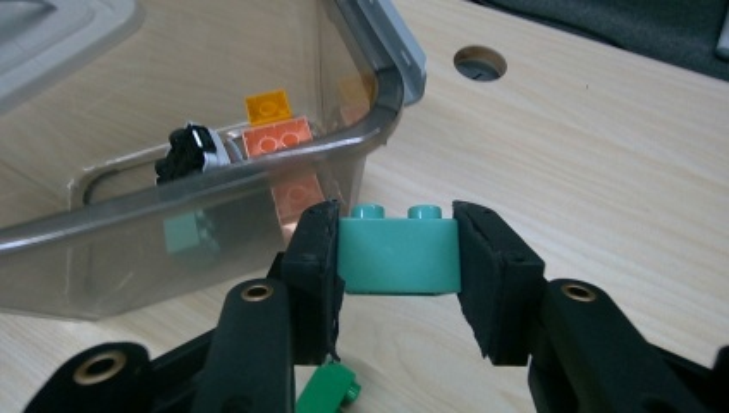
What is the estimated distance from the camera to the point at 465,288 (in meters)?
0.092

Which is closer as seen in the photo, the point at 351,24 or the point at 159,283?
the point at 351,24

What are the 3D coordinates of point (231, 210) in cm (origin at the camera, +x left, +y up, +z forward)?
(5.8, -0.2, 16.3)

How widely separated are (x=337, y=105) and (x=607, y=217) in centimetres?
21.2

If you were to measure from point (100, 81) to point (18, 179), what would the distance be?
13.0 cm

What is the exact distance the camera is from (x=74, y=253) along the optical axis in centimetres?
14.9

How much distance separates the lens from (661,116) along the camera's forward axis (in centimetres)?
32.1

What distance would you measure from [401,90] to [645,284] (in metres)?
0.221

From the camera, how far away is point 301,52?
264mm

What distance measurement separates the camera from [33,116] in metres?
0.301

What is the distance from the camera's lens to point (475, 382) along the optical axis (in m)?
0.220

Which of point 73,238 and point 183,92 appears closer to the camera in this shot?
point 73,238

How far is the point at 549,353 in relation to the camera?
2.68 inches

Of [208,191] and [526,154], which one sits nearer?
[208,191]

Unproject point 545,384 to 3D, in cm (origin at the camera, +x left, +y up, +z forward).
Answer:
(-3.3, -3.3, 6.8)

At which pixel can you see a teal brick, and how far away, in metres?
(188,231), 0.165 metres

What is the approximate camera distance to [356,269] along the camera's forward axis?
0.095 m

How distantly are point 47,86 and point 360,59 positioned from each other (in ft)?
1.041
